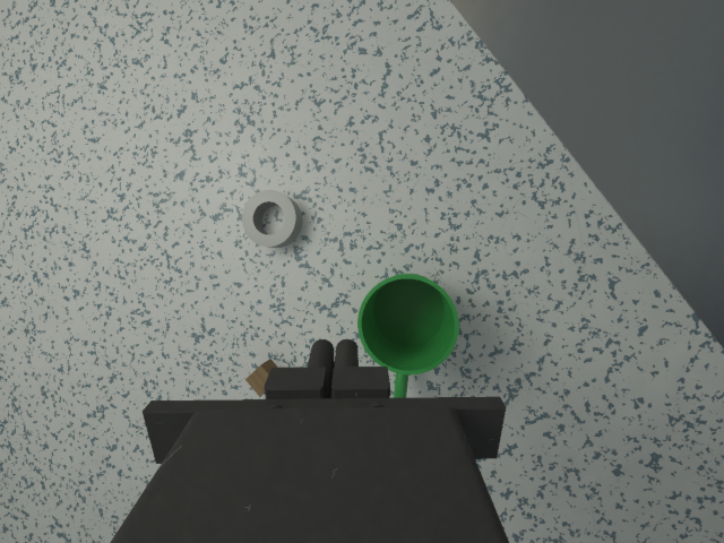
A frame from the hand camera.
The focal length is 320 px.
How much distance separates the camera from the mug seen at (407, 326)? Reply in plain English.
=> The mug seen at (407, 326) is at a depth of 29.9 cm.
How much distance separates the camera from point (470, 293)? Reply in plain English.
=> Point (470, 293) is at a depth of 29.4 cm.
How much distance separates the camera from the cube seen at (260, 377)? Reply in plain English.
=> The cube seen at (260, 377) is at a depth of 30.3 cm.
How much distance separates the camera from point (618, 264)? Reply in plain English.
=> Point (618, 264) is at a depth of 27.5 cm.
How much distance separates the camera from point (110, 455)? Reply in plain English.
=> Point (110, 455) is at a depth of 35.6 cm.
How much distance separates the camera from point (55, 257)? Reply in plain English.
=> Point (55, 257) is at a depth of 36.5 cm.
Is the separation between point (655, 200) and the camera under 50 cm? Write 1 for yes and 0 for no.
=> 0
